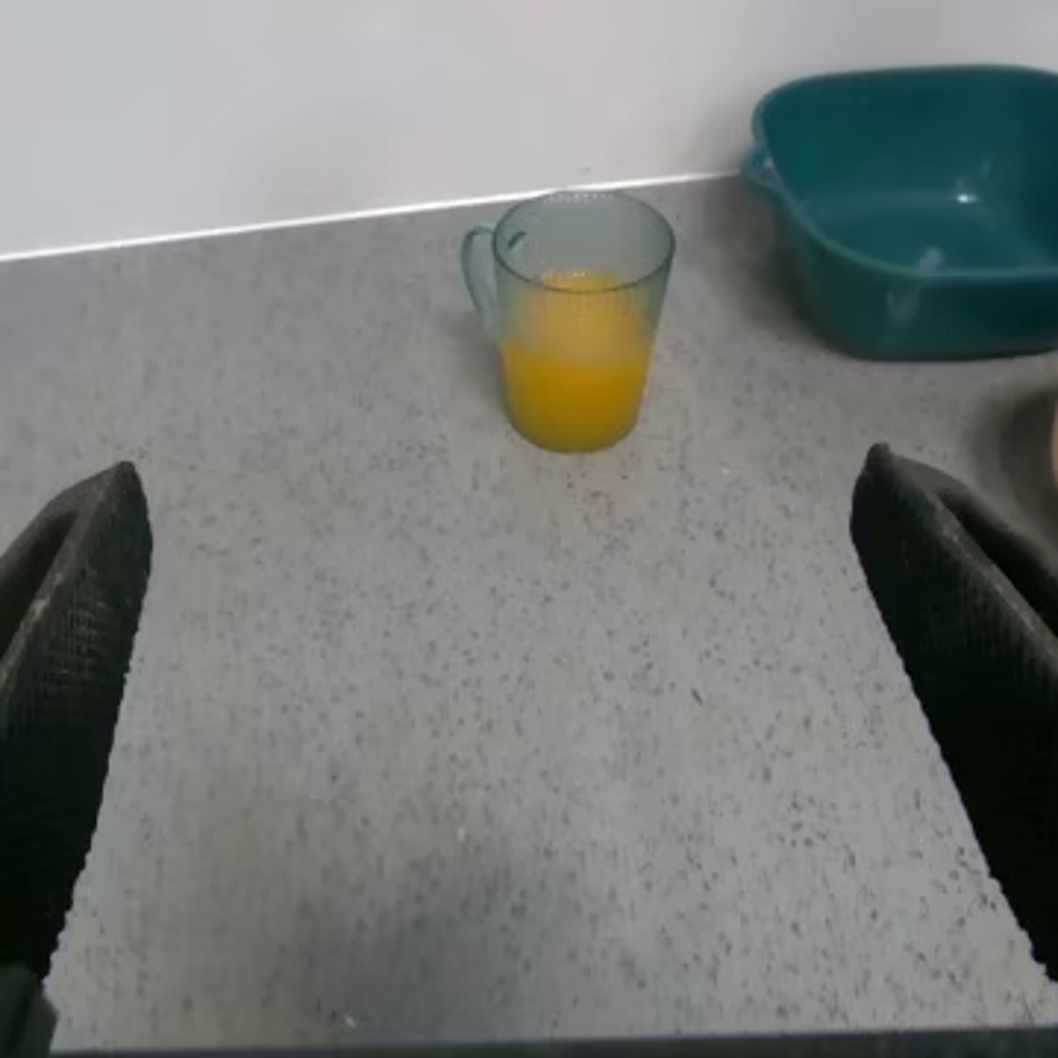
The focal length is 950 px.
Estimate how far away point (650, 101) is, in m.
0.629
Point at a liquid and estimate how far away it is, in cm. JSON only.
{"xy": [577, 348], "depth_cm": 44.0}
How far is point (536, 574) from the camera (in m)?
0.452
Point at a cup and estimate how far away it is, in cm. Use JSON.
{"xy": [571, 263], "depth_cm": 49.2}
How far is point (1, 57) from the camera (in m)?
0.580
